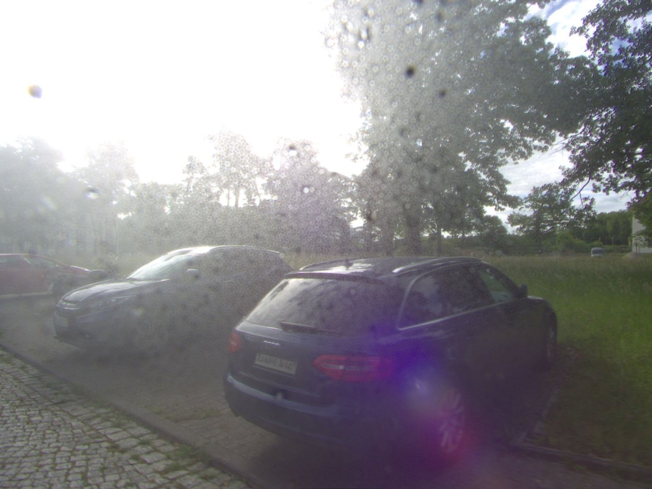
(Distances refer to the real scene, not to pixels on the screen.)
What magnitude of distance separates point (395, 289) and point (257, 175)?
209 ft

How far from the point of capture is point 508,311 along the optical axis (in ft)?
12.5

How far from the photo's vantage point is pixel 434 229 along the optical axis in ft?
103

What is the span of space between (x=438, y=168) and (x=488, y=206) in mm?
4924

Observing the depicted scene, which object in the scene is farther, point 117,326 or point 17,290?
point 17,290

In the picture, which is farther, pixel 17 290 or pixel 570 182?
pixel 570 182

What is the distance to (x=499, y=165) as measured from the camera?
88.3ft

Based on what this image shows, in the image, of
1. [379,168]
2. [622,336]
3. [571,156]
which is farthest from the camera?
[379,168]

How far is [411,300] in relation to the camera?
283 centimetres

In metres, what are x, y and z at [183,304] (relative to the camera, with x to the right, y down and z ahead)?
(-2.20, 0.89, 6.27)

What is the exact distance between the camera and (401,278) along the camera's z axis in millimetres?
2872

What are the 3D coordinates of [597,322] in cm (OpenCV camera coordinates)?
(404, 112, 581)

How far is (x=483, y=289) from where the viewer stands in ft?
12.1

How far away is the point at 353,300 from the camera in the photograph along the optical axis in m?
3.13

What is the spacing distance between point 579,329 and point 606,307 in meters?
0.92

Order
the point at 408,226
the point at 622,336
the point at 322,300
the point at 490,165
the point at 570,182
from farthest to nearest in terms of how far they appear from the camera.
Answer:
the point at 408,226, the point at 490,165, the point at 570,182, the point at 622,336, the point at 322,300

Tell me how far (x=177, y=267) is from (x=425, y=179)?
25563 millimetres

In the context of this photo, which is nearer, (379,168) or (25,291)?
(25,291)

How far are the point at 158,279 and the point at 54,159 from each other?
215ft

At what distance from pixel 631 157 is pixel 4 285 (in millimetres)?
24563

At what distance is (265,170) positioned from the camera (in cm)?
6494

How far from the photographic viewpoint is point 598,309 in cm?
614

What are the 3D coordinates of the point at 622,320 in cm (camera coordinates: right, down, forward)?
(406, 101, 534)
